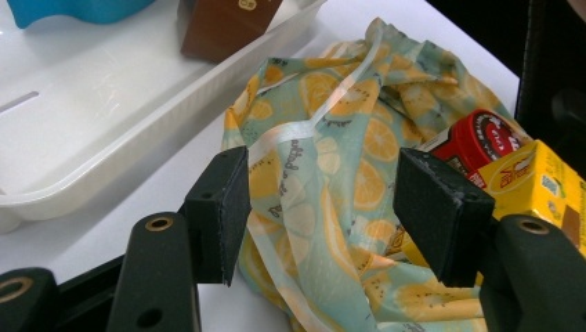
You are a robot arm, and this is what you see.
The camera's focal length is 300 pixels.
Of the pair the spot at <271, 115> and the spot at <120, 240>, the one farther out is the spot at <271, 115>.
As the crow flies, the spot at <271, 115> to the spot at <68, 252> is 13.6 centimetres.
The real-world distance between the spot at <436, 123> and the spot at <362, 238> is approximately 14.6 centimetres.
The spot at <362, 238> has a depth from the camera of 22.2 centimetres.
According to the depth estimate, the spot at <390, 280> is 16.1 centimetres from the camera.
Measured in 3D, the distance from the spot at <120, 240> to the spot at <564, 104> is 47.3 centimetres.
